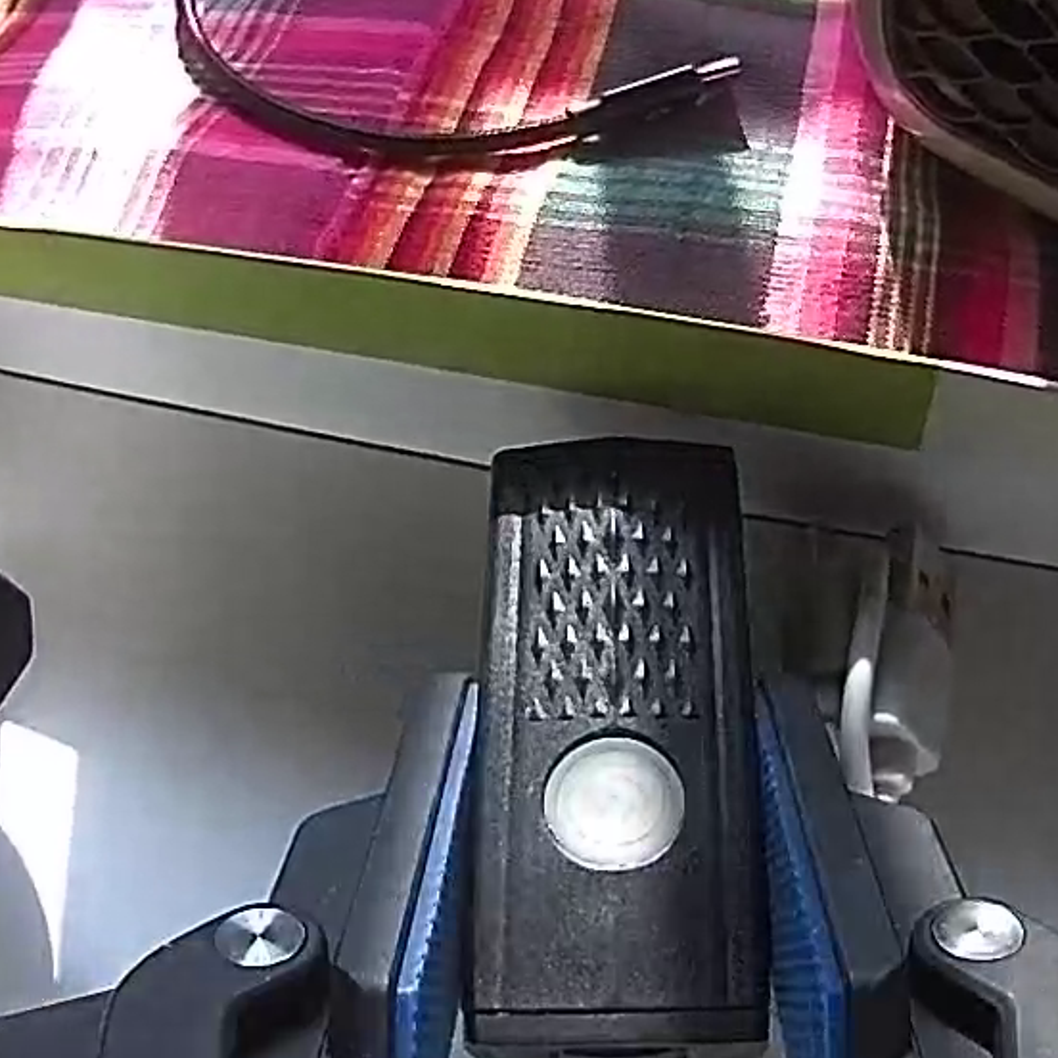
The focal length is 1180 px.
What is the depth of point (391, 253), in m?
0.18
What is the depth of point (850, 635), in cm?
13.2
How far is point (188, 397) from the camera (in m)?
0.16
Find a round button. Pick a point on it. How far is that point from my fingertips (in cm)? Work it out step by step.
Where the fingertips would meet: at (609, 739), depth ≈ 12.9 cm
Round button: at (614, 802), depth ≈ 10.4 cm
Ahead = object depth - fingertip depth = 10.4 - 12.9 = -2.5 cm
Right of the fingertips ≈ 0.0 cm
Down from the fingertips ≈ -0.1 cm
Total distance = sqrt(ahead^2 + right^2 + down^2) = sqrt((-2.5)^2 + 0.0^2 + (-0.1)^2) = 2.5 cm
